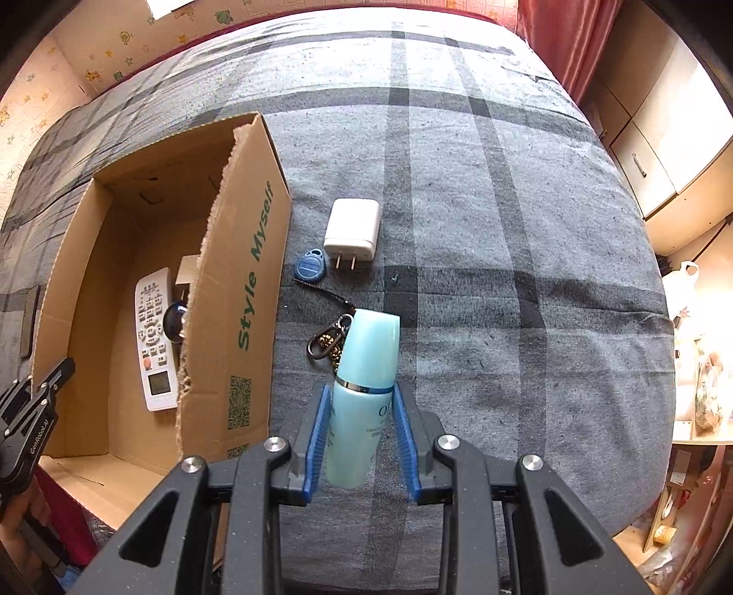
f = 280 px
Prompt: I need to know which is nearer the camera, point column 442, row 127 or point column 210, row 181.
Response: point column 210, row 181

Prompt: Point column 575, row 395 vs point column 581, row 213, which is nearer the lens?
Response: point column 575, row 395

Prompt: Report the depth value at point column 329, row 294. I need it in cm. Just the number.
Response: 23

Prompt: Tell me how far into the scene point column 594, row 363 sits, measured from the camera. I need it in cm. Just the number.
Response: 19

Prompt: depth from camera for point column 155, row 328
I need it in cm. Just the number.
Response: 21

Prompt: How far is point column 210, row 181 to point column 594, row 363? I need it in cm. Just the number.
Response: 40

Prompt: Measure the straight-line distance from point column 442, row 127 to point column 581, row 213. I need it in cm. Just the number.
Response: 20

